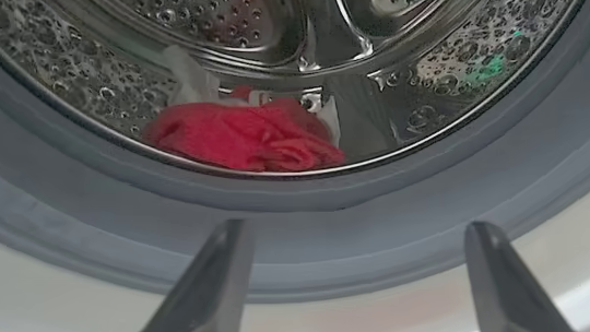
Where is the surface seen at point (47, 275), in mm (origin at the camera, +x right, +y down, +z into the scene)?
(-100, 45, 235)

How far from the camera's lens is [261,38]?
20.73 inches

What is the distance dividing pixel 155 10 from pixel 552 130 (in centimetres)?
38.0

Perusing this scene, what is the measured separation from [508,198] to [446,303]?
76 mm

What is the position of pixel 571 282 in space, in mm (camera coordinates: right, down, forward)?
(141, 60, 261)

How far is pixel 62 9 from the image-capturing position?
42.6 centimetres

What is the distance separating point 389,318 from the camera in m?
0.273

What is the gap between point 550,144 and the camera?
8.45 inches

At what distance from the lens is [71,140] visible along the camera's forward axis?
0.247 metres

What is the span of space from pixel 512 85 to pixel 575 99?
1.55 inches

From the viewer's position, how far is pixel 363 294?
260 millimetres

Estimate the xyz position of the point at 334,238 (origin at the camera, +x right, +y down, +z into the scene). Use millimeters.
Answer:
(18, 34, 249)

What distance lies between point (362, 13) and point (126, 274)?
1.174 ft

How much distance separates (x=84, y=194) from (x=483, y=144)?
0.570ft

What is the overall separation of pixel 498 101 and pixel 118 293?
0.194 metres

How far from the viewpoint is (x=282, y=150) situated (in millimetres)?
285

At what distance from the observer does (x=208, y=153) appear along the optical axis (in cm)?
28.7

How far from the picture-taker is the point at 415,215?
241 millimetres
